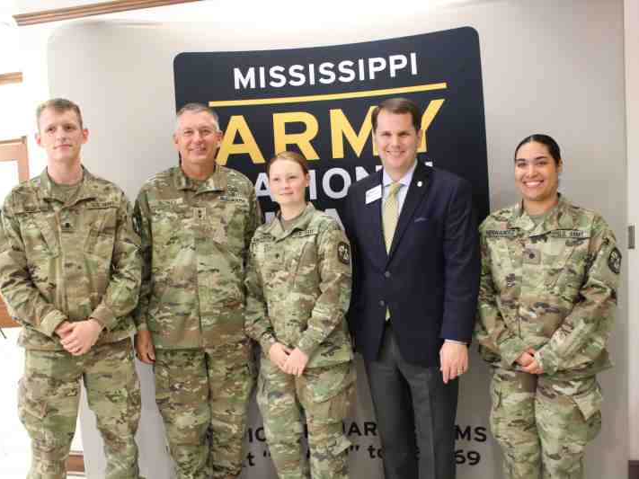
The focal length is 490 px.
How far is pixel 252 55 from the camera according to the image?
2.34 metres

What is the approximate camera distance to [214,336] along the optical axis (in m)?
2.00

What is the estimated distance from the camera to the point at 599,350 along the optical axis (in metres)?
1.73

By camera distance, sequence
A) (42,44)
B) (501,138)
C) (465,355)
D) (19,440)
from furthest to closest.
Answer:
(19,440)
(42,44)
(501,138)
(465,355)

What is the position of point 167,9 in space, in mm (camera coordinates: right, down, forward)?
(-807, -1221, 2600)

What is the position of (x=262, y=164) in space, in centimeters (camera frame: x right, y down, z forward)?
(-27, -36, 236)

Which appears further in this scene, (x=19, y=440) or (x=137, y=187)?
(x=19, y=440)

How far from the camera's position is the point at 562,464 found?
1757 millimetres

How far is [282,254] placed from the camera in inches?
76.0

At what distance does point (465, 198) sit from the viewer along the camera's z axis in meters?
1.82

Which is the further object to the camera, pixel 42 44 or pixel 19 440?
pixel 19 440

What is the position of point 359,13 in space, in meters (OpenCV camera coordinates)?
(0.19, -1.05, 2.28)

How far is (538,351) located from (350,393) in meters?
0.71

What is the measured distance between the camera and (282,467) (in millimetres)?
1962

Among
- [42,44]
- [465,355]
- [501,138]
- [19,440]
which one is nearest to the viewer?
[465,355]

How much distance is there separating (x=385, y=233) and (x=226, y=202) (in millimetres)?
684

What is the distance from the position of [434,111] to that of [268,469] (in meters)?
1.88

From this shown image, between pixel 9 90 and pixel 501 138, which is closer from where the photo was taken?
pixel 501 138

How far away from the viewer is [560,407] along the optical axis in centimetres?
174

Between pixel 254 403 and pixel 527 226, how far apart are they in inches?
58.8

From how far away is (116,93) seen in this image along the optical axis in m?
2.41

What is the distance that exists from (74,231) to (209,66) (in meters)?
1.02

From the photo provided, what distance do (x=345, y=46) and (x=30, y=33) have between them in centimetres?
174
